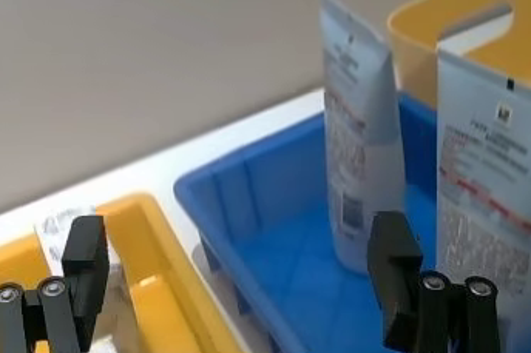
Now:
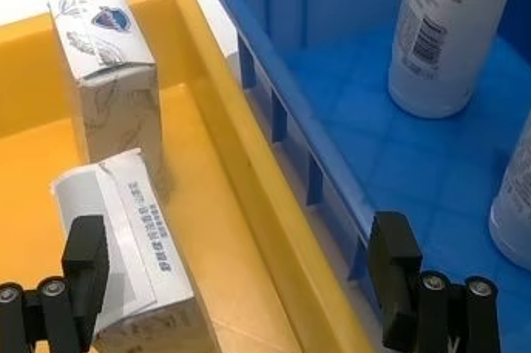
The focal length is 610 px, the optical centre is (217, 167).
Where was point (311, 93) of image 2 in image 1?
[270, 268]
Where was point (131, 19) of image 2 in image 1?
hidden
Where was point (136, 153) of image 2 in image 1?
[110, 339]
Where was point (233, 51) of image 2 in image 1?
[197, 243]
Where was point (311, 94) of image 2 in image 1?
[270, 269]
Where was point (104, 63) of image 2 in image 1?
hidden
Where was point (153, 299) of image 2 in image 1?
out of view
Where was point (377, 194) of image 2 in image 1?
[338, 350]
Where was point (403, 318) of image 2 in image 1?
on the gripper
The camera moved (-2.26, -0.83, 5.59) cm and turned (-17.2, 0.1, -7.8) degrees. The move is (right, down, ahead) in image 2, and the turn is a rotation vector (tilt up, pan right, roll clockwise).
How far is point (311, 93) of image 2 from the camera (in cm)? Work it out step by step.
Match in image 1: (270, 268)
Lens distortion: small
Corrected for the turn = (270, 268) rotated by (17.2, -0.1, 7.8) degrees = (267, 90)
Shift in x = 267 - 311 = -44 px
Pixels from centre = 267 - 217 = 50 px
Depth = (focal length × move right - pixels from centre × move ahead) / shift = (610 × (-2.26) - 50 × 5.59) / (-44) = (-1378.6 - 279.5) / (-44) = -1658.1 / (-44) = 37.7 cm
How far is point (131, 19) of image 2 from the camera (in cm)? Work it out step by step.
Match in image 1: hidden, so can't triangulate
Depth ≈ 27.2 cm
